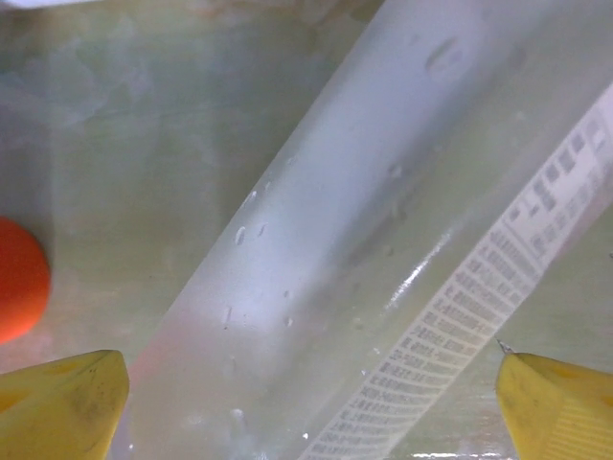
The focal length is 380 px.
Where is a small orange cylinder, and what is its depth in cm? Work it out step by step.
Pixel: (19, 278)
Opposite edges: (25, 229), (25, 333)
Size in pixels = 333 - 229 = 104 px
Actual size: about 4.1 cm
Distance from the camera = focal length * actual size / size in pixels = 380 * 4.1 / 104 = 15.0 cm
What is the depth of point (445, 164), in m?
0.112
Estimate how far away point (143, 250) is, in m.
0.144
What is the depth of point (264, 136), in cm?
13.3
